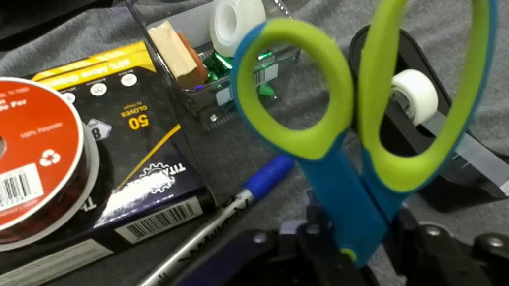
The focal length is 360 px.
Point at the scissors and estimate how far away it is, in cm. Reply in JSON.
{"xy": [362, 199], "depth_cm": 13.3}
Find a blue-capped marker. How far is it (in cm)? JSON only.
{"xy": [268, 176], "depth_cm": 28.2}
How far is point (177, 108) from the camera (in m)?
0.270
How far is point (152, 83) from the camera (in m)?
0.256
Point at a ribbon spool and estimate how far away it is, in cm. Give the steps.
Pixel: (36, 157)
Endpoints: (36, 83), (36, 240)
Span in the image = 240 - 83 = 157 px
Actual span ≈ 9.3 cm
Distance = focal length × actual span / span in the image = 360 × 9.3 / 157 = 21.3 cm
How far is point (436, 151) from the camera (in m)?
0.130
